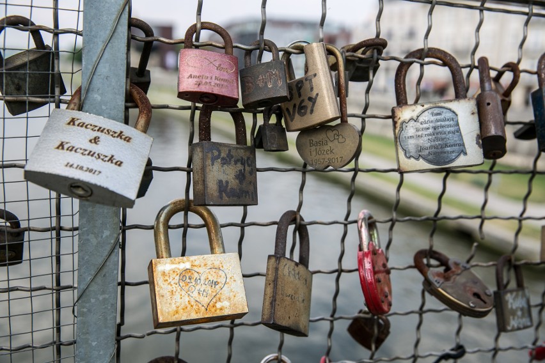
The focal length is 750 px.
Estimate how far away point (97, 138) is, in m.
0.41
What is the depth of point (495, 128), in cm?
51.8
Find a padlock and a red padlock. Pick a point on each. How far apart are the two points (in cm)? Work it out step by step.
Padlock: pixel (194, 276), depth ≈ 46.1 cm
Red padlock: pixel (373, 267), depth ≈ 50.7 cm
Gap across the image ≈ 11.7 cm
Depth gap = 50.7 − 46.1 = 4.6 cm
Distance = √(gap across the image² + depth gap²) = √(11.7² + 4.6²) = 12.6 cm
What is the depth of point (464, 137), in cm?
51.9
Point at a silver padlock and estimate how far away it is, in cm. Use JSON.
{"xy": [92, 154], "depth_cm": 40.7}
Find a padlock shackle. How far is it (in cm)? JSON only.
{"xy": [193, 209], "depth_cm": 49.2}
